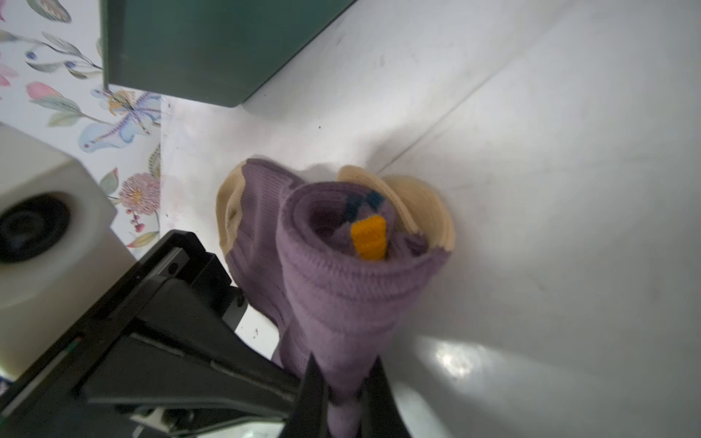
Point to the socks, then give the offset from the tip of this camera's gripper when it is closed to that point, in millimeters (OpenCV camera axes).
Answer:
(342, 289), offset (1, -32, -37)

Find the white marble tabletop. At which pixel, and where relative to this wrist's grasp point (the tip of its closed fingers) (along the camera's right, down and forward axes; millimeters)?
[550, 190], offset (52, -54, -34)

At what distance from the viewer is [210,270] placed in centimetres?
14.8

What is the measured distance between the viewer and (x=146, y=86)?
0.156m

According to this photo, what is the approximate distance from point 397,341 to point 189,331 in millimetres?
85

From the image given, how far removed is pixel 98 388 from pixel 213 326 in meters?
0.037

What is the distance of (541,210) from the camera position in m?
0.061

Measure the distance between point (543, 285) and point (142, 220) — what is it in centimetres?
73.6

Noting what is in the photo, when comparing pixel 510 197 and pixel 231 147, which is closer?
pixel 510 197

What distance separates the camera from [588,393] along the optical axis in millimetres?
57

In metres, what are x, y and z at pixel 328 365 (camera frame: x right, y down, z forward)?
(-0.003, 0.040, 0.067)

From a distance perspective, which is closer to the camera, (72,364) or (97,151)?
(72,364)

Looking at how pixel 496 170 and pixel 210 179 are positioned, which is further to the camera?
pixel 210 179

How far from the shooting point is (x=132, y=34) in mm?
112

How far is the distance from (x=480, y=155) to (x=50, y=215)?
120 mm

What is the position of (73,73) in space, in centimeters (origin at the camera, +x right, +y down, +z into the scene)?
(-53.9, -25.1, 49.1)

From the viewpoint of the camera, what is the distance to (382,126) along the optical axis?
0.096 meters

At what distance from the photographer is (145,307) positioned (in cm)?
10.4

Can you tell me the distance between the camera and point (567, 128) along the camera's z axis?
57mm

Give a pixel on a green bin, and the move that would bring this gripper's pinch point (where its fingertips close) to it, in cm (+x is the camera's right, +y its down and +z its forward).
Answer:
[209, 50], offset (-6.8, -12.7, 3.3)
